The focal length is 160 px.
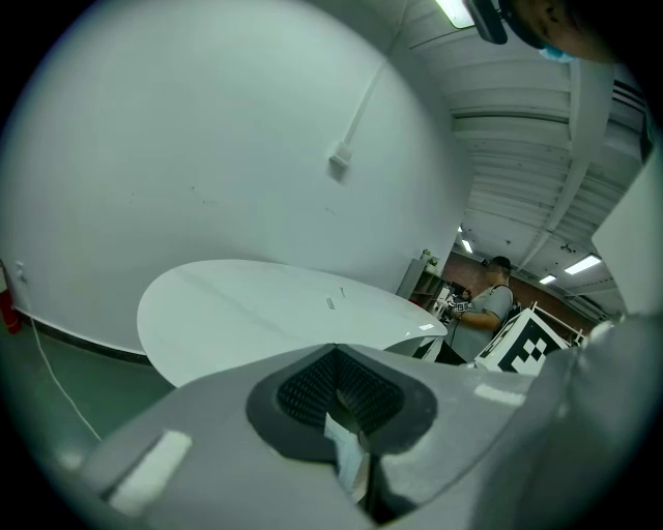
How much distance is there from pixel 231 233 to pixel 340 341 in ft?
1.84

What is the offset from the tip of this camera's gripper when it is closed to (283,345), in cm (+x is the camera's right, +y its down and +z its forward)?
(-10.2, 9.9, 16.8)

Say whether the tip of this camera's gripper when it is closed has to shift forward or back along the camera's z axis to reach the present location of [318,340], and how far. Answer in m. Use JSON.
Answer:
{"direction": "forward", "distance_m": 0.221}

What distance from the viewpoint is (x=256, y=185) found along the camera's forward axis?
20.98 inches

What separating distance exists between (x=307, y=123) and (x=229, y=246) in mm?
608

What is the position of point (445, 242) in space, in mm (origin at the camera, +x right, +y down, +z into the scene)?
(1335, -287, 1581)

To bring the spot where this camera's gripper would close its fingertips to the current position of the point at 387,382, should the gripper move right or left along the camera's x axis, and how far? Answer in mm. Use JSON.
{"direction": "right", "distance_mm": 18}

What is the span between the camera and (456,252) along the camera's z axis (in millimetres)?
4036

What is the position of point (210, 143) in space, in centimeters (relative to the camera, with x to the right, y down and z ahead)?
(-43.1, -44.3, 38.4)

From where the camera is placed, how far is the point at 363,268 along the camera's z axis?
1005mm

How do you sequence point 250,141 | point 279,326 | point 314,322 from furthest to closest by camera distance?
point 250,141 > point 314,322 > point 279,326

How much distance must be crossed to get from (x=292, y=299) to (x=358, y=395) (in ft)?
1.30

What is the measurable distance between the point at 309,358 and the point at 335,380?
35 millimetres

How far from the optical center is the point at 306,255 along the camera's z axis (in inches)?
29.98

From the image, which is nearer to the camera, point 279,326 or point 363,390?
point 363,390

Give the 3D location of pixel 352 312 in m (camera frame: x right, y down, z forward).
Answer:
(0.072, 0.154, 0.521)

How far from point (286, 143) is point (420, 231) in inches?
45.79

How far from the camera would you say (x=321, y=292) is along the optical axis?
58.1cm

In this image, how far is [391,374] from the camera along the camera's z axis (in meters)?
0.07

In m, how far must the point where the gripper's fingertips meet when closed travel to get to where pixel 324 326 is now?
0.30

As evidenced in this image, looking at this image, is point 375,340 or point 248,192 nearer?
point 375,340

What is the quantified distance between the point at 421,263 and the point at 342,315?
1.05 meters

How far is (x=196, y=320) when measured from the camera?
0.23 metres

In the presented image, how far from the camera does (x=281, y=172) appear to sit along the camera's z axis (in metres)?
0.56

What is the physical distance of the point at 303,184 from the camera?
2.039 feet

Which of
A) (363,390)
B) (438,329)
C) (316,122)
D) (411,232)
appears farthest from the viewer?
(411,232)
